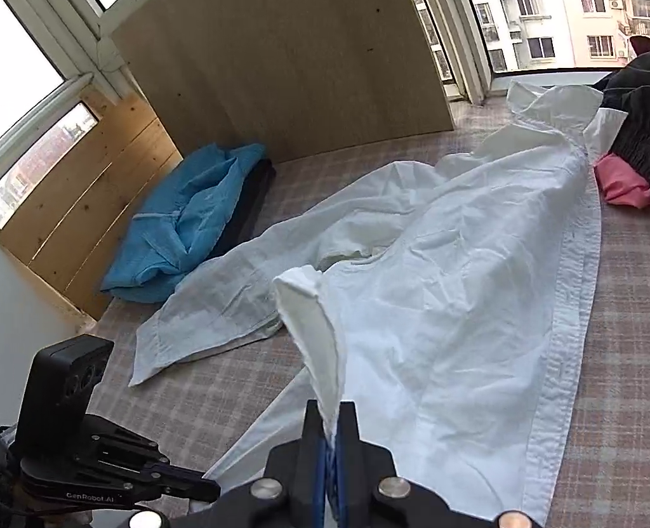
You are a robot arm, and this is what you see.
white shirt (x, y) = (x=456, y=292)
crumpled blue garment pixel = (x=189, y=216)
